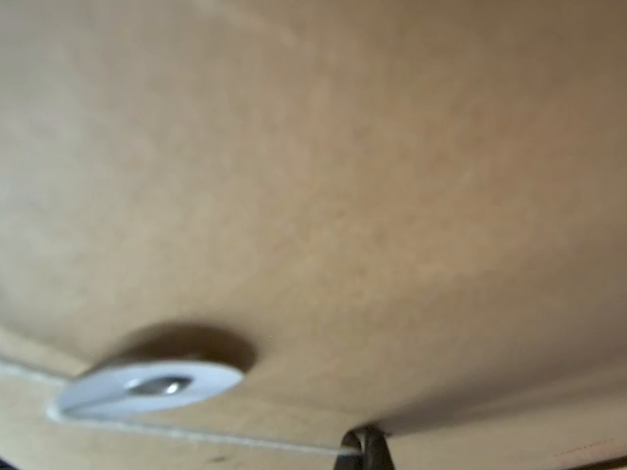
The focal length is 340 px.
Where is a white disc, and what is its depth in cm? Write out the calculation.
Position in the image: (131, 389)
Edges: (53, 401), (240, 371)
Apparent size = sqrt((240 - 53)^2 + (401 - 371)^2) = 189 px
Physical size ≈ 3.4 cm
Depth = focal length * physical size / apparent size = 340 * 3.4 / 189 = 6.1 cm
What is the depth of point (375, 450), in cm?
8.3
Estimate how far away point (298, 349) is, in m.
0.064
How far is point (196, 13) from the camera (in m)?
0.032
